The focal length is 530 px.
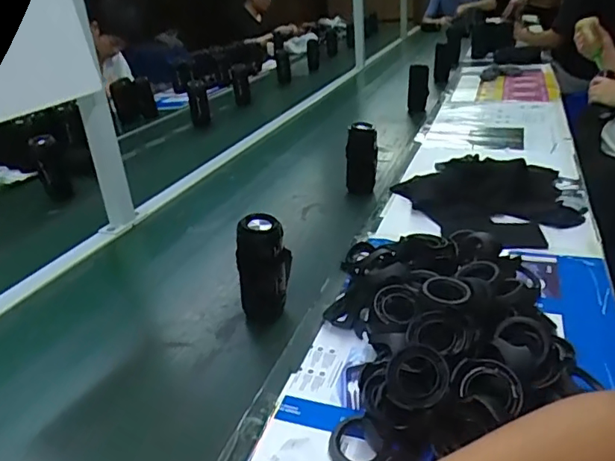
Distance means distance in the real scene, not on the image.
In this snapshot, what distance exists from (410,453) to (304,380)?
16.8 centimetres

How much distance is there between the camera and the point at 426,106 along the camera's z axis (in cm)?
193.7

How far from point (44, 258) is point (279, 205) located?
587 millimetres

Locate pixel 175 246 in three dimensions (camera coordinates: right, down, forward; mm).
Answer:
(-274, 33, 1102)

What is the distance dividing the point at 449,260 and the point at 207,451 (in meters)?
0.514

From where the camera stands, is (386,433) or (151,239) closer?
(386,433)

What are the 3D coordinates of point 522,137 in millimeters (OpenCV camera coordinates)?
(588, -254, 1445)

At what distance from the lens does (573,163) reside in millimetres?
1214

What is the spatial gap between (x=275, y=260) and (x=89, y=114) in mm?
566

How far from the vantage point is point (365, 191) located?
1.217 meters

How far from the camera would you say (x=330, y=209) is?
3.915 feet

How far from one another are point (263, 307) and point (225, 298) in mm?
85

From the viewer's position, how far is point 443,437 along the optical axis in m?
0.503

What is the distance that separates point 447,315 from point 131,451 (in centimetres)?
58.7

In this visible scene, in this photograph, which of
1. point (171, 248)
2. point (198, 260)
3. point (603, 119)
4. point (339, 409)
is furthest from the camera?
point (603, 119)

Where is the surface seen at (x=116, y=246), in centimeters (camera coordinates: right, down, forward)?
(-40.6, 3.4, 112.7)

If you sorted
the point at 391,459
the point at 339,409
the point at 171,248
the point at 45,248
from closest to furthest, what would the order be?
the point at 391,459 → the point at 339,409 → the point at 171,248 → the point at 45,248

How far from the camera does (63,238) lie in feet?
4.198

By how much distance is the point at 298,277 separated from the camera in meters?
0.956

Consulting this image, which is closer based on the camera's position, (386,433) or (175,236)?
(386,433)

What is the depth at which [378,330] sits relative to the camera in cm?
61.5

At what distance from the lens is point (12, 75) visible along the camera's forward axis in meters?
1.395

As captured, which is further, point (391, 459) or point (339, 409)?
point (339, 409)
